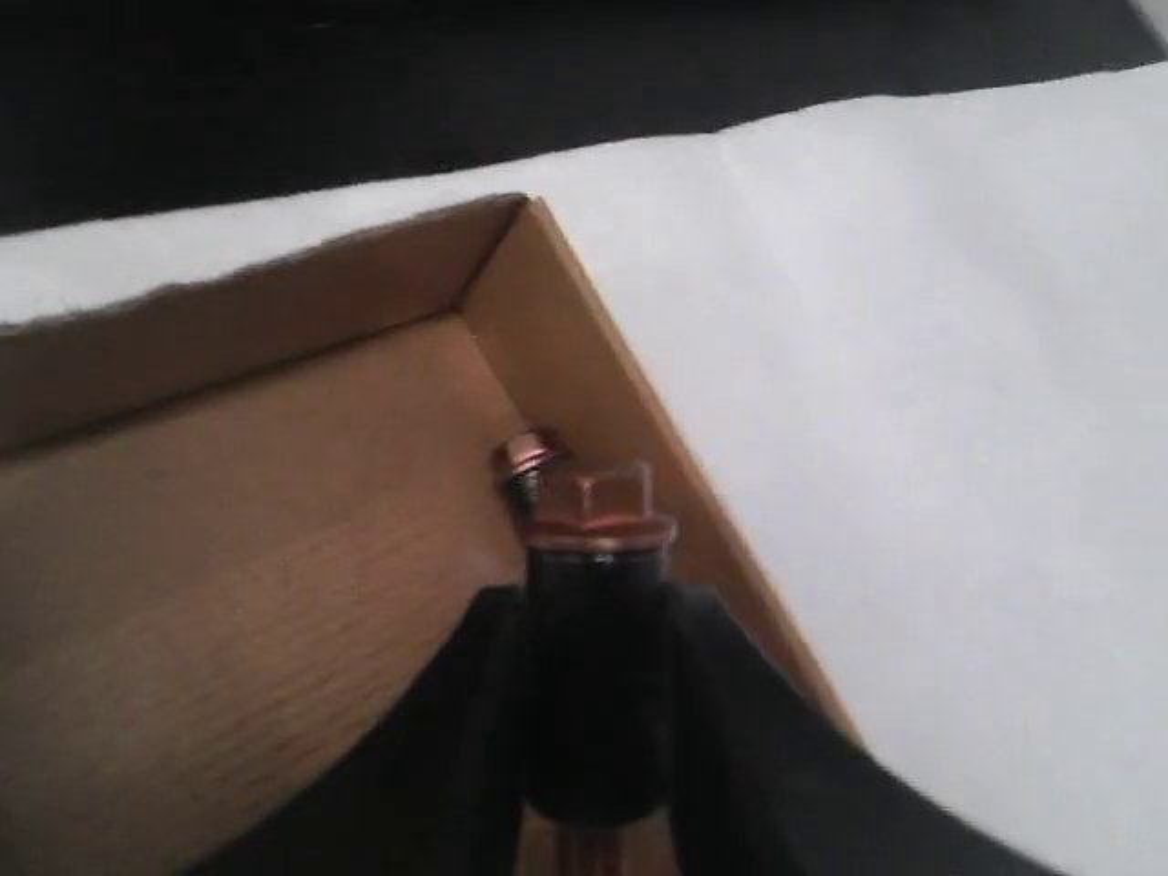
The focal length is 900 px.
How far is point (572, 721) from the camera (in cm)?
9.8
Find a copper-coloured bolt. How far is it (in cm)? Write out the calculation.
Pixel: (590, 511)
Endpoints: (536, 511), (653, 508)
Apparent size = sqrt((653 - 536)**2 + (511 - 508)**2) = 117 px
Physical size ~ 1.4 cm
Distance = focal length * physical size / apparent size = 900 * 1.4 / 117 = 10.8 cm
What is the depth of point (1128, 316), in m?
0.304
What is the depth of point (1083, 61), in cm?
34.7
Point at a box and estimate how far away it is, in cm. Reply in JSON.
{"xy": [252, 519], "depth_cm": 17.3}
